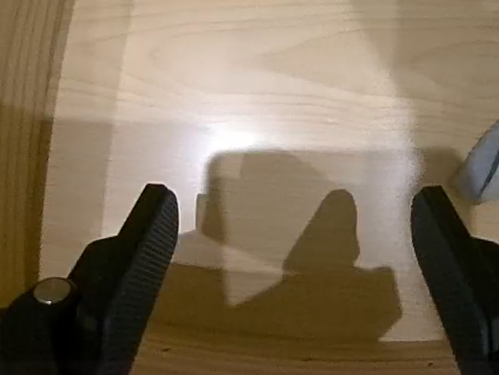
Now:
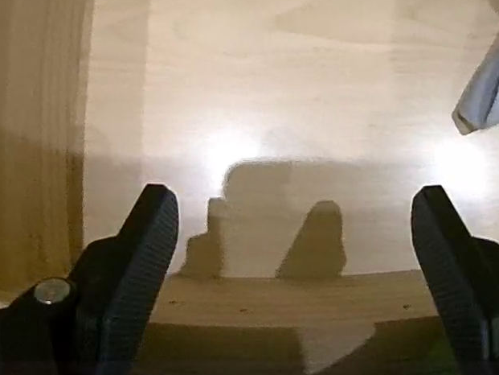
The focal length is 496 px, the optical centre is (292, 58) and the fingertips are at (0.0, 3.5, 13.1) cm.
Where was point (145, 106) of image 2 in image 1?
[114, 137]
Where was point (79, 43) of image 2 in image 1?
[51, 53]
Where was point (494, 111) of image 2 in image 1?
[492, 184]
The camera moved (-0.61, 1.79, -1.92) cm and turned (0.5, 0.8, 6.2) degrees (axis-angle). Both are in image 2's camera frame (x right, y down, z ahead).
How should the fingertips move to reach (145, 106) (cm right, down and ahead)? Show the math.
Match in image 1: (114, 137)
Lens distortion: large, but it mostly cancels out here
Corrected for the turn = (114, 137) rotated by (-0.5, -0.8, -6.2) degrees = (116, 161)
Disparity in y = 161 - 106 = 55 px
Pixels from centre = 161 - 58 = 103 px
Depth = (focal length * move down - pixels from centre * move ahead) / disparity = (496 * 1.79 - 103 * (-1.92)) / 55 = (887.84 - (-197.76)) / 55 = 1085.6 / 55 = 19.7 cm
Right of the camera ≈ -6.1 cm
Down from the camera ≈ 2.0 cm
From the fingertips = (right, down, depth) - fingertips = (-6.1, 2.0, 19.7) - (0.0, 3.5, 13.1) = (-6.1, -1.5, 6.6) cm
Between the fingers? no
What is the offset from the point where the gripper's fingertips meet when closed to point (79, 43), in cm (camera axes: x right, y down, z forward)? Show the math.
Match in image 1: (51, 53)
Lens distortion: too large to triangulate
Depth ≈ 18.9 cm
Right of the camera ≈ -8.7 cm
Down from the camera ≈ -0.6 cm
From the fingertips = (right, down, depth) - fingertips = (-8.7, -0.6, 18.9) - (0.0, 3.5, 13.1) = (-8.7, -4.1, 5.8) cm
Between the fingers? no
